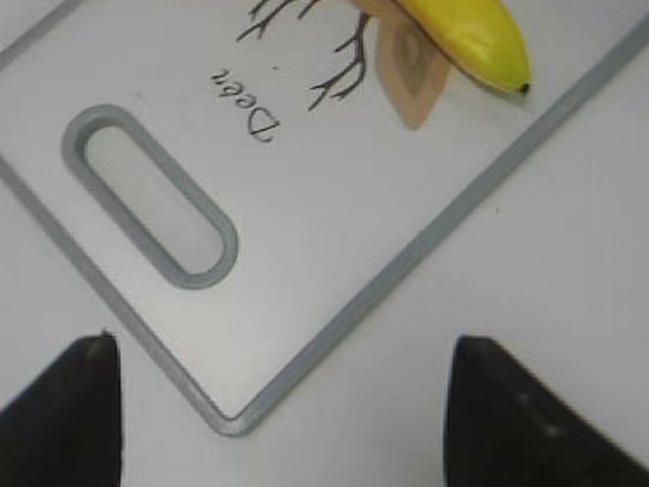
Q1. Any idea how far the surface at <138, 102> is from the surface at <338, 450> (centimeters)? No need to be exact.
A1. They're about 19 centimeters apart.

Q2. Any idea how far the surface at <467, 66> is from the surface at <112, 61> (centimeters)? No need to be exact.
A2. They're about 18 centimeters apart.

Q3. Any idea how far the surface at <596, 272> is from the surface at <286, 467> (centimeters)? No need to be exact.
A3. They're about 16 centimeters apart.

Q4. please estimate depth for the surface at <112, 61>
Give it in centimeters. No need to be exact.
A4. That's 42 centimeters.

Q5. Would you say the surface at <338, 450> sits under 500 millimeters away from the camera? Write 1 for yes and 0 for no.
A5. 1

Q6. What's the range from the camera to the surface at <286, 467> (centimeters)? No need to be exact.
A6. Maybe 37 centimeters.

